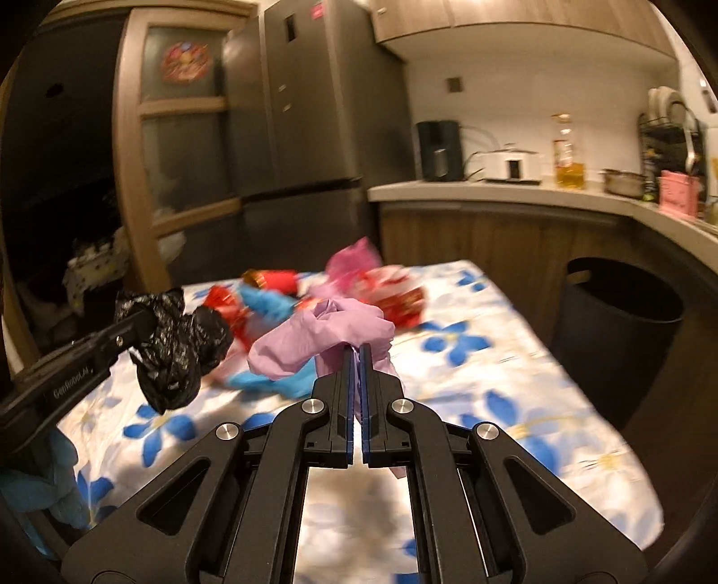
- I'd like to know which is nearer the camera: pixel (267, 143) or the rice cooker at (510, 164).
- The rice cooker at (510, 164)
- Who's closer to the camera, pixel (424, 436) or the oil bottle at (568, 153)?
- Pixel (424, 436)
- If I'm looking through this camera, how far away is the black appliance at (438, 151), in centimetres?
- Around 104.8 centimetres
- Which of the purple rubber glove at (323, 333) and the kitchen counter at (494, 191) is at the greater distance from the camera?
- The kitchen counter
- Is pixel (149, 261) nearer to the camera than pixel (523, 371), or the other way round?
- Pixel (523, 371)
- depth of pixel (302, 197)
Measure in centimetres.
- Around 104.3 centimetres
- Where along the depth axis is pixel (395, 174), counting from the camera, in centimetres?
- Around 116.8 centimetres
